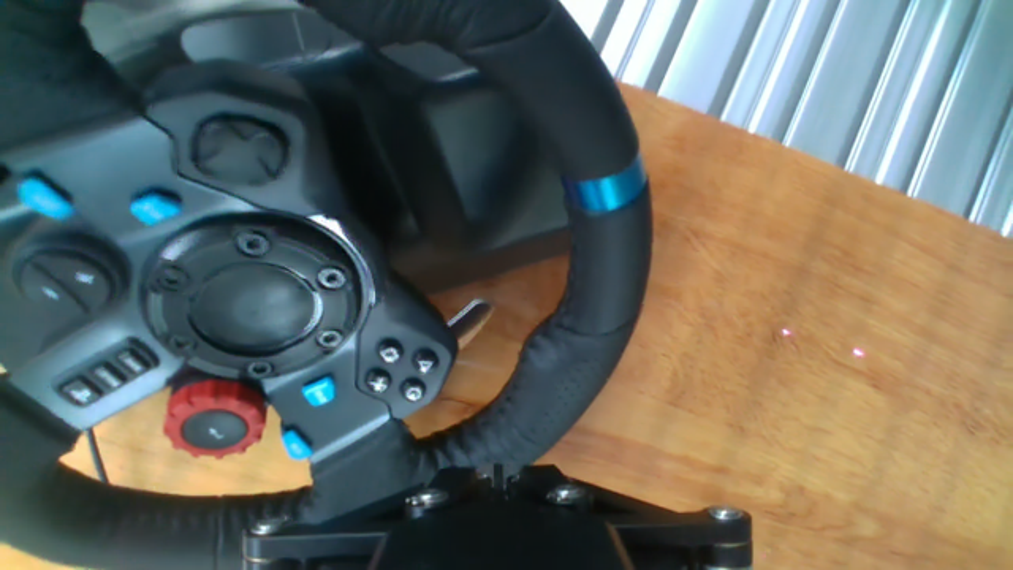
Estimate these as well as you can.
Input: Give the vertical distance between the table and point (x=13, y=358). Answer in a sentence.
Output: Measured up from the table, point (x=13, y=358) is at 166 mm.
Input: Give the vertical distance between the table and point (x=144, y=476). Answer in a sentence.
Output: Point (x=144, y=476) is 0 mm above the table.
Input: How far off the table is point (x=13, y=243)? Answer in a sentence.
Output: Measured up from the table, point (x=13, y=243) is at 190 mm.
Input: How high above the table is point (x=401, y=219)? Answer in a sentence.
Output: Measured up from the table, point (x=401, y=219) is at 93 mm.
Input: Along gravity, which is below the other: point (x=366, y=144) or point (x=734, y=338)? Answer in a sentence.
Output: The one that's lower is point (x=734, y=338).
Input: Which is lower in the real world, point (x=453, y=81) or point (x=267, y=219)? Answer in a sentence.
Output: Of point (x=453, y=81) and point (x=267, y=219), point (x=453, y=81) is lower.
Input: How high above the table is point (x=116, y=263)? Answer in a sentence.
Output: Measured up from the table, point (x=116, y=263) is at 182 mm.
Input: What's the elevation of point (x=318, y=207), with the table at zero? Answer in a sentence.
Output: Point (x=318, y=207) is 179 mm above the table.
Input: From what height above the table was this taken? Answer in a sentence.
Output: The camera is 407 mm above the table.
